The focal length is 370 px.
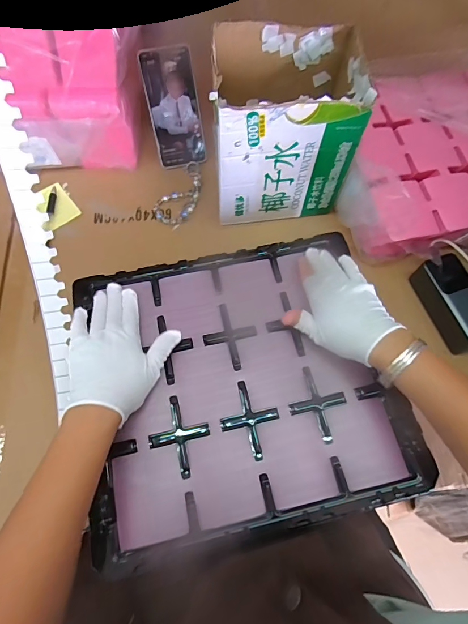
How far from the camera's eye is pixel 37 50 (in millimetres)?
466

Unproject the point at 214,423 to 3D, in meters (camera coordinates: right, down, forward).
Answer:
(-0.023, 0.129, 0.429)

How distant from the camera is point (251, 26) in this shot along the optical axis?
17.87 inches

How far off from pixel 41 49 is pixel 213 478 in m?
0.56

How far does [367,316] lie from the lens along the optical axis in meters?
0.42

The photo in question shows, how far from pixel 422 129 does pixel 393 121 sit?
0.05m

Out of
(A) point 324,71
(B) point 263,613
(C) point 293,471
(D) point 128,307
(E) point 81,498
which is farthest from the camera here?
(A) point 324,71

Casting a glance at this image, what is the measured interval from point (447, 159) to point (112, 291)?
530mm

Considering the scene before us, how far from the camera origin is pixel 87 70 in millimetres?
473

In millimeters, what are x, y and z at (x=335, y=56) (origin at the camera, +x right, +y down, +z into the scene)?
(136, -345, 500)

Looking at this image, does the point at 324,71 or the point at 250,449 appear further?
the point at 324,71

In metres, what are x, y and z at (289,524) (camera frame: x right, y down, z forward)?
(0.057, 0.219, 0.382)

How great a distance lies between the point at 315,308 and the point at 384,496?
0.710 ft

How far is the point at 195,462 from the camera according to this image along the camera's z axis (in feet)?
1.36

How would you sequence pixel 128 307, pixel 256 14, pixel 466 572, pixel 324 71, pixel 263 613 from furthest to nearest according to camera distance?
pixel 256 14
pixel 466 572
pixel 324 71
pixel 128 307
pixel 263 613

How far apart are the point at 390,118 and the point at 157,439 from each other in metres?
0.59

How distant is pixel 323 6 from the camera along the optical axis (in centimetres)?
84.8

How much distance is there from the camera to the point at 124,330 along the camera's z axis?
44.2cm

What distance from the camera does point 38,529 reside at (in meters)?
0.31

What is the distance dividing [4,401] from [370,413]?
1.522 feet

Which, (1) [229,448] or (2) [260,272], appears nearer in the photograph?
(1) [229,448]

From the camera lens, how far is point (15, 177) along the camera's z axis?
0.36 metres

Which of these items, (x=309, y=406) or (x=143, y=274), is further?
(x=143, y=274)
